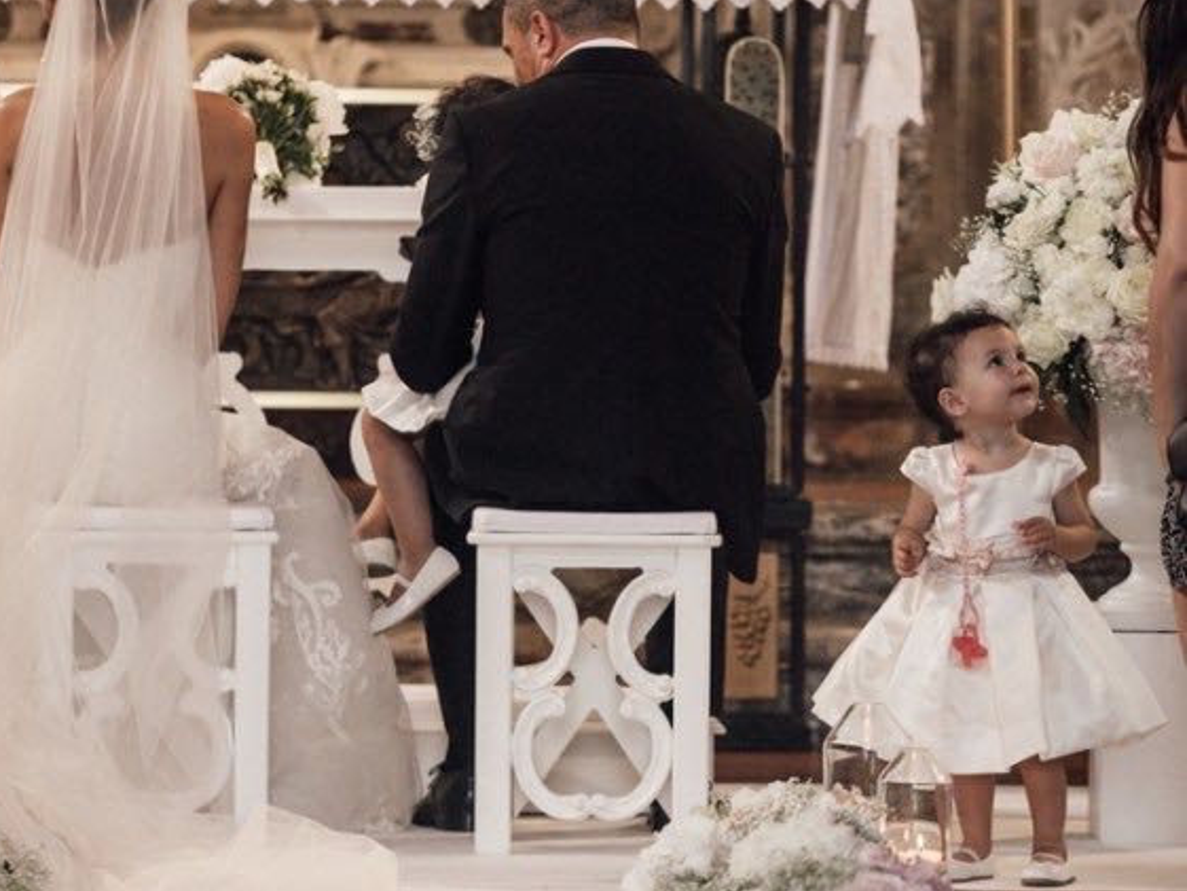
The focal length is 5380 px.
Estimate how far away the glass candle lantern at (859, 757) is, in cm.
697.8
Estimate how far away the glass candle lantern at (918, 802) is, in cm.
675.6
